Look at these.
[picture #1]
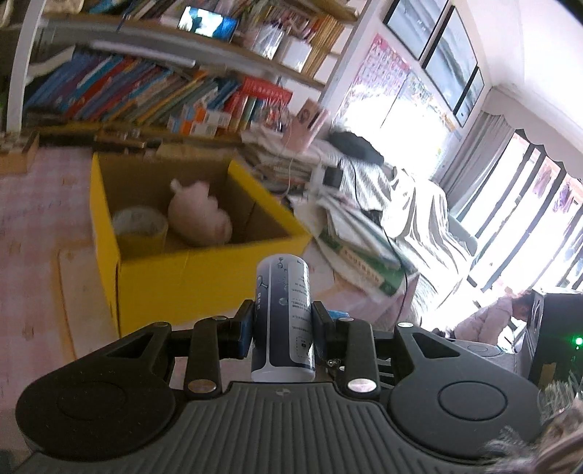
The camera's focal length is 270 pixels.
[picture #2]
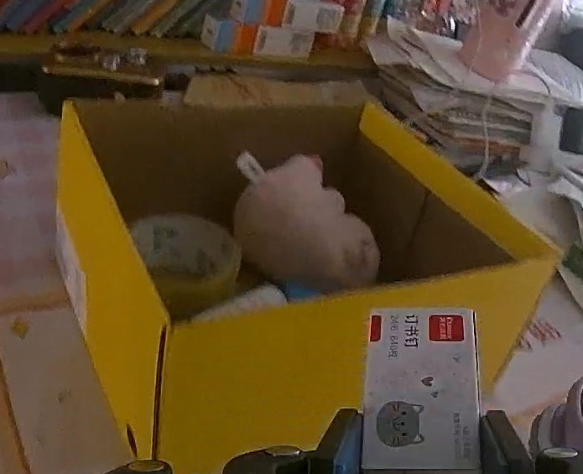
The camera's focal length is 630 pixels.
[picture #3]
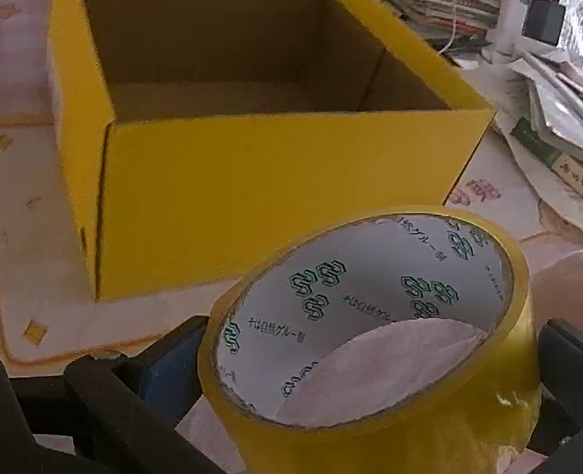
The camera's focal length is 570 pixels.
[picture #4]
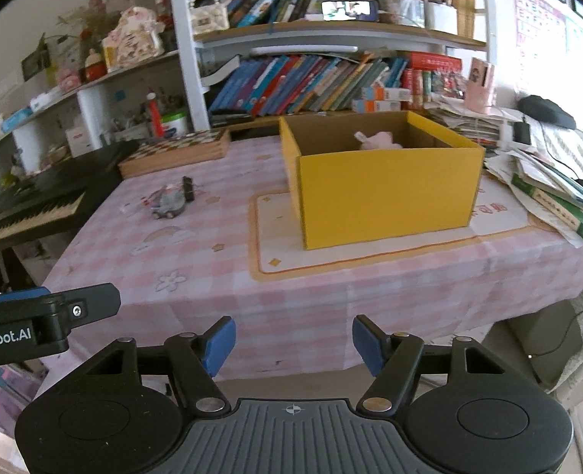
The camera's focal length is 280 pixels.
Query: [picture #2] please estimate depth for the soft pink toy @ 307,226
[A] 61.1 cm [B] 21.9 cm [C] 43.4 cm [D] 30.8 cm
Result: [C] 43.4 cm
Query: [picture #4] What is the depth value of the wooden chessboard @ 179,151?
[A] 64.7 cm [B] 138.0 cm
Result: [A] 64.7 cm
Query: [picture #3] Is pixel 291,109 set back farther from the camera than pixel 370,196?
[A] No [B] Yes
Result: [B] Yes
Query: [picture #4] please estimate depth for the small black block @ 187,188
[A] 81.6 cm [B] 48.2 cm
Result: [B] 48.2 cm
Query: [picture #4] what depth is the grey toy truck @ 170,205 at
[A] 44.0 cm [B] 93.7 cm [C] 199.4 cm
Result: [A] 44.0 cm
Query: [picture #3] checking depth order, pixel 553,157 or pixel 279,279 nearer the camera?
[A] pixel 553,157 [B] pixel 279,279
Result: [B] pixel 279,279
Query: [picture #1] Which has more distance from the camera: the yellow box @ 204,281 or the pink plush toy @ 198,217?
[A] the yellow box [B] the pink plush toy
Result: [B] the pink plush toy
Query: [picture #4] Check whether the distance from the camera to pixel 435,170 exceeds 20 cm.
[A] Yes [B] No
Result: [A] Yes
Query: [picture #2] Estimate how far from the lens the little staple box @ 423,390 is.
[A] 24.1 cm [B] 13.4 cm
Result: [B] 13.4 cm
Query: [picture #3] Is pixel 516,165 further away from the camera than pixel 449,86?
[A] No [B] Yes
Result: [B] Yes
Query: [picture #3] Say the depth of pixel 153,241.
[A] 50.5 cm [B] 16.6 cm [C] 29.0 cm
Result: [C] 29.0 cm
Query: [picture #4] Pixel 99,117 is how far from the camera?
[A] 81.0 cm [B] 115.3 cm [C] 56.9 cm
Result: [A] 81.0 cm
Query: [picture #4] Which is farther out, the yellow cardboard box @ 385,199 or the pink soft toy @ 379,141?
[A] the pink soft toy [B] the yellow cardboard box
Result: [A] the pink soft toy
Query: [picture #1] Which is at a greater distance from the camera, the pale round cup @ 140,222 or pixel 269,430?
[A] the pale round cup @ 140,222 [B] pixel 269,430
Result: [A] the pale round cup @ 140,222
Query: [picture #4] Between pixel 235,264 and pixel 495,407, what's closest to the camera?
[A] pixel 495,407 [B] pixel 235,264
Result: [A] pixel 495,407
